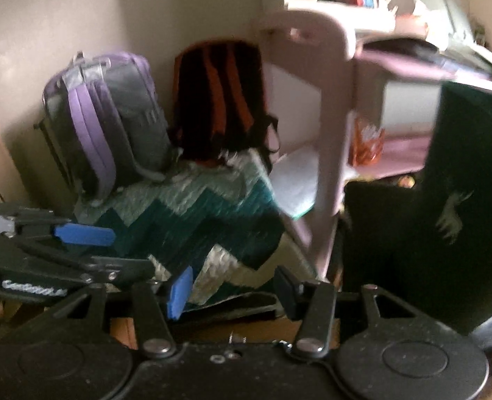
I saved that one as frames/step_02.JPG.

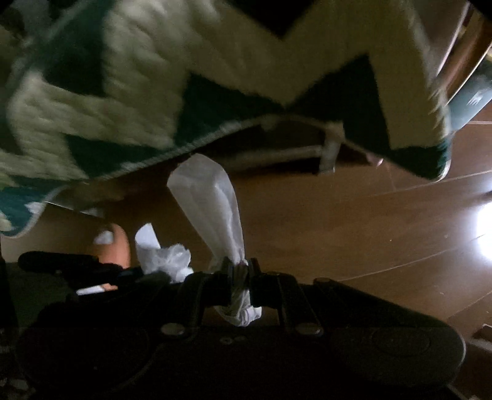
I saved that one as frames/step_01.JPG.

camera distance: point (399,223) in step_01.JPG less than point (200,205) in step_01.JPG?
no

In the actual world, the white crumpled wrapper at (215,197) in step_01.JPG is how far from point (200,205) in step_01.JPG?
~0.012m

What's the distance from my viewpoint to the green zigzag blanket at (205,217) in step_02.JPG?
~0.607m

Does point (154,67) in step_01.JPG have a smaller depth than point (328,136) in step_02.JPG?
yes

